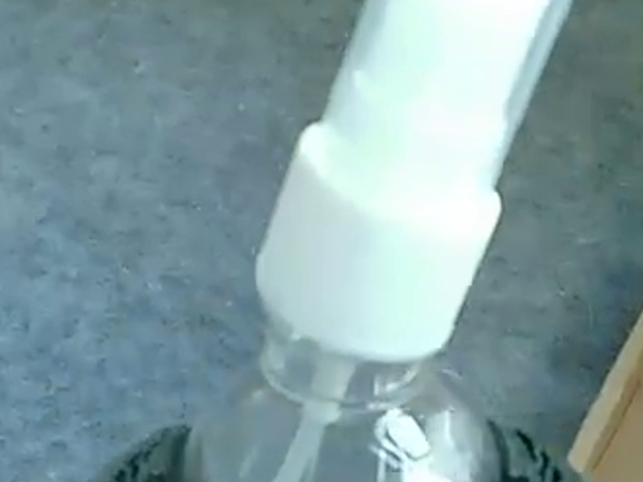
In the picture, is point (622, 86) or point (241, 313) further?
point (622, 86)

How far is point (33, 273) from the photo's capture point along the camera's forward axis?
1.134 feet

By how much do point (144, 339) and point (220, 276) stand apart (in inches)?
1.44

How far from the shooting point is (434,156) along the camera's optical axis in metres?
0.087

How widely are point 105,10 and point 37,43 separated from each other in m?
0.036

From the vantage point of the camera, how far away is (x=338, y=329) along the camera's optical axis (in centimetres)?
9.6

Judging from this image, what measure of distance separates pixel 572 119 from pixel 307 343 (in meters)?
0.291

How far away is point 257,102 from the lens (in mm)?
388

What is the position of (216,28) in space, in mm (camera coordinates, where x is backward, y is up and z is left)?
(-420, 99, 49)

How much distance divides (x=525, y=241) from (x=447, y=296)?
240mm

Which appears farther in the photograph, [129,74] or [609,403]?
[129,74]

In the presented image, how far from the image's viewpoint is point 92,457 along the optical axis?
0.295 m

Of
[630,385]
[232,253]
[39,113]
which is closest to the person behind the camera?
[630,385]

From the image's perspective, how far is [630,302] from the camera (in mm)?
307

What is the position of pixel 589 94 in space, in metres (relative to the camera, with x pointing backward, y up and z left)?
(-0.370, 0.062, -0.114)

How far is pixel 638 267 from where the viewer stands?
31.6 centimetres

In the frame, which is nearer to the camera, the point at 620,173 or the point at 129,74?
the point at 620,173

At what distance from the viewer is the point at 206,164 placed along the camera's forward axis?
0.370 m

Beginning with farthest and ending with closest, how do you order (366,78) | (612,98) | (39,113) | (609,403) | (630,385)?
(39,113) > (612,98) > (630,385) > (609,403) > (366,78)

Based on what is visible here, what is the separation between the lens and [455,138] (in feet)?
0.285

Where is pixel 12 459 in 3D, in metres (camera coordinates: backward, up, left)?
(-0.298, -0.074, 0.104)

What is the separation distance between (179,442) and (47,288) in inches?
9.55

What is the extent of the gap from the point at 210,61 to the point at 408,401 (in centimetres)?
32.5
